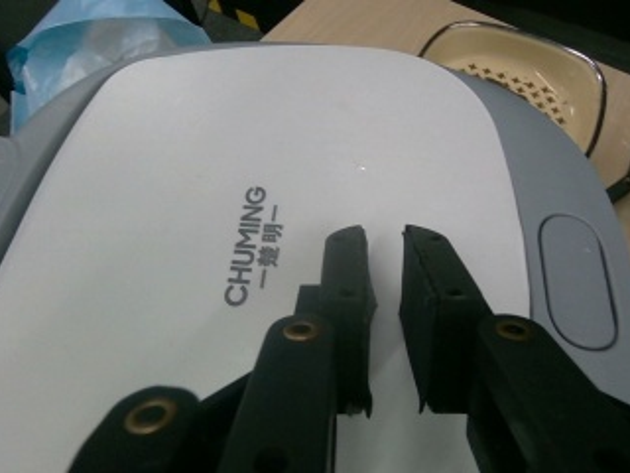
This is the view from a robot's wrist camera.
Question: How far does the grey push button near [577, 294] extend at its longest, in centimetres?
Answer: 4.0

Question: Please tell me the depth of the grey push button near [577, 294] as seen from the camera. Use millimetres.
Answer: 121

